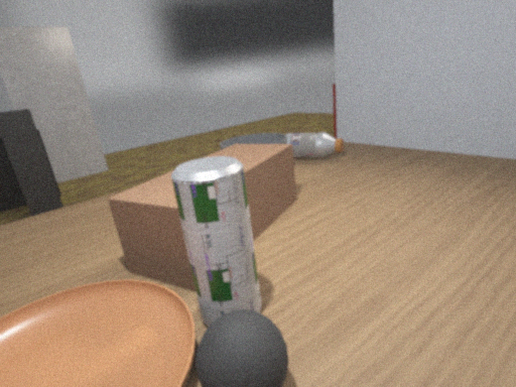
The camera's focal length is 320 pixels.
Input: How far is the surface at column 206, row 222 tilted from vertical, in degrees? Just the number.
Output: 0
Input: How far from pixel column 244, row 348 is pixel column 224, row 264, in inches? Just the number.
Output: 2.7
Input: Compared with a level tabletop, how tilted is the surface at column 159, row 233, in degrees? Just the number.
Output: 90
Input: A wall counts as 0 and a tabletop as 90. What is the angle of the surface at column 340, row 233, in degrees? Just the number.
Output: 90
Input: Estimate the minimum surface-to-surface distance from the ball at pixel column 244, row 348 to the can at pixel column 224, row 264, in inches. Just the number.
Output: 1.0
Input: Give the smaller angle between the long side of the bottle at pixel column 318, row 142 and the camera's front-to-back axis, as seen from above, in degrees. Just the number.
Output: 62
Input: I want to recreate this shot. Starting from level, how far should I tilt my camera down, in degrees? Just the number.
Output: 20
